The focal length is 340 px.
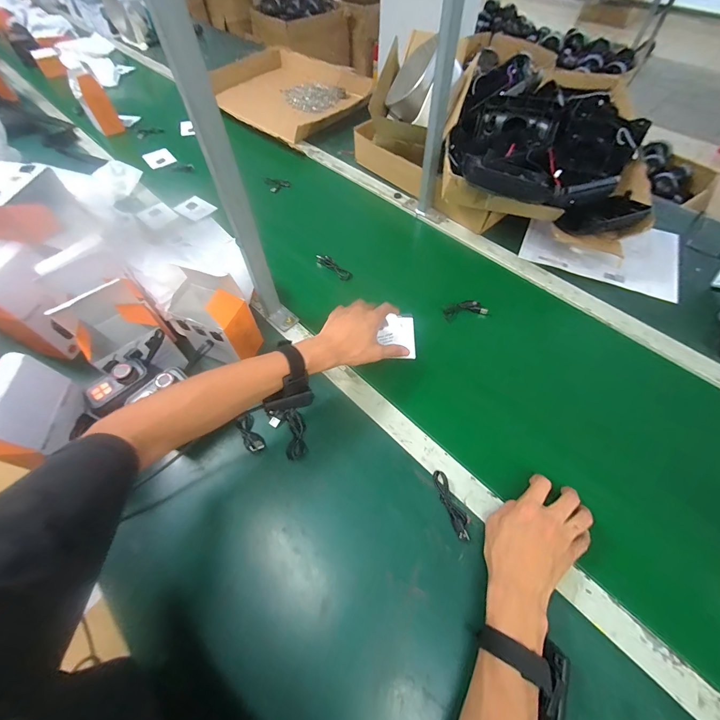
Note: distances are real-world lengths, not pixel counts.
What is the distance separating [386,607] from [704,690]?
1.107 ft

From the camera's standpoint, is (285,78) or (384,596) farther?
(285,78)

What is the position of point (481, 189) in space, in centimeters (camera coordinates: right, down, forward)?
(22.1, -31.2, 61.8)

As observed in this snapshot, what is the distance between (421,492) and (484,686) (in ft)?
0.640

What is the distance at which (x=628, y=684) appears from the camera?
363 mm

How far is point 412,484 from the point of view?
0.471 m

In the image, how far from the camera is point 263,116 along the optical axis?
0.974 meters

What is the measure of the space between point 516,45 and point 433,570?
2.394 metres

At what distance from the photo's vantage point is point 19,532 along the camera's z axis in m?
0.219

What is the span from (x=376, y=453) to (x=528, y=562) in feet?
0.727

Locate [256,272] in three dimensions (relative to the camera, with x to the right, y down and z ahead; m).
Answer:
(-0.167, -0.140, 0.539)

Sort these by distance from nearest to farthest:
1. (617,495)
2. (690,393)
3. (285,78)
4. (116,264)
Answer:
(116,264)
(690,393)
(617,495)
(285,78)

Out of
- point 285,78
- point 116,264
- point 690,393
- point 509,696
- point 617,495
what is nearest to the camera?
point 509,696

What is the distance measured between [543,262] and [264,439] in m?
0.648

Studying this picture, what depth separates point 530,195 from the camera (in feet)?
2.023

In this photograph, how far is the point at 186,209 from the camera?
0.808 metres

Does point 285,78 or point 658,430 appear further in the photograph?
point 285,78

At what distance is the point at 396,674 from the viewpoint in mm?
369

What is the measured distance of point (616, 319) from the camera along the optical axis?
2.073ft

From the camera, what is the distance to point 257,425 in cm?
51.1

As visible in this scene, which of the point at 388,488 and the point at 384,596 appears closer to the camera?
the point at 384,596

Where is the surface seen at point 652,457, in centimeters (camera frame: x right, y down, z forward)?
(61.8, 20.6, 72.0)

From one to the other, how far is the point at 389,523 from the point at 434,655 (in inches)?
5.51
